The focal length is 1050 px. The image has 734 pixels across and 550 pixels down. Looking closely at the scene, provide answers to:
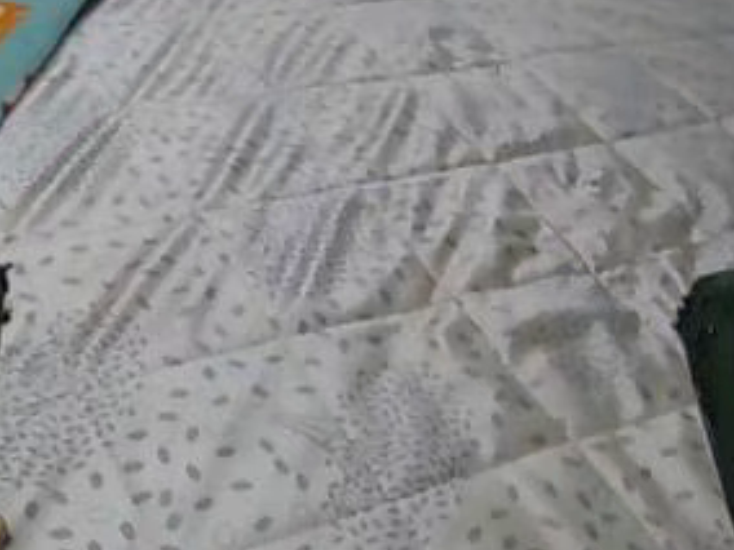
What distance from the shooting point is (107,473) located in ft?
1.338

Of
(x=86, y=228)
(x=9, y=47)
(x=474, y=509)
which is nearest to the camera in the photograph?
(x=474, y=509)

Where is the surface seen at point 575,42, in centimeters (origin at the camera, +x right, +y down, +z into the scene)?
(14.6, -16.5, 76.1)

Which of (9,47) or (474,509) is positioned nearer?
(474,509)

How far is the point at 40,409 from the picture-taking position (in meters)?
0.423

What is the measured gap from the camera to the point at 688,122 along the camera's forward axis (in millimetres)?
711

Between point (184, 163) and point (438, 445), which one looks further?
point (184, 163)

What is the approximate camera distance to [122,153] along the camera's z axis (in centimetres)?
55.2

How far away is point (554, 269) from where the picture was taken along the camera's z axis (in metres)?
0.564

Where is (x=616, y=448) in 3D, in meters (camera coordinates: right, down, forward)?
(0.109, 0.076, 0.482)

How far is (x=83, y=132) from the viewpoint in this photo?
0.558 m

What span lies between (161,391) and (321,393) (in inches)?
2.76

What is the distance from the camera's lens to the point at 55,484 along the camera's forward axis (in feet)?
1.310

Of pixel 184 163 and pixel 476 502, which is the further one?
pixel 184 163

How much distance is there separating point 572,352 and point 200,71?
0.276 meters

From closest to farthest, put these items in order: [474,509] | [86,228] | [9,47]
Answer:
[474,509] < [86,228] < [9,47]

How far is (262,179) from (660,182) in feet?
0.807

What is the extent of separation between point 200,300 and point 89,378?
0.227 feet

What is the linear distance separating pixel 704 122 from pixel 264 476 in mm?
431

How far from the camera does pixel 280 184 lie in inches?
22.16

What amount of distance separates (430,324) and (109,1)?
0.316m

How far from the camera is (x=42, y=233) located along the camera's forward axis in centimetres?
49.4

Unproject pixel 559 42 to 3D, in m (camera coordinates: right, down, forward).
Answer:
(0.134, -0.164, 0.755)
